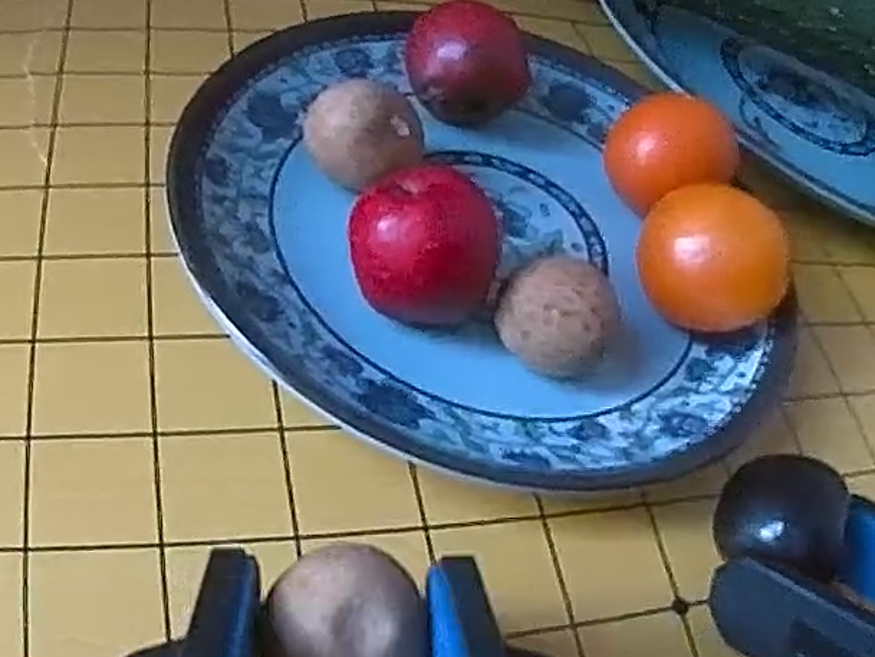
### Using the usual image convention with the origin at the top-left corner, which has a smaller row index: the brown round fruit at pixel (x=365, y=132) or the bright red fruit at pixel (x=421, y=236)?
the brown round fruit

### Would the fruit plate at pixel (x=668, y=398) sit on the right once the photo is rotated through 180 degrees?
no

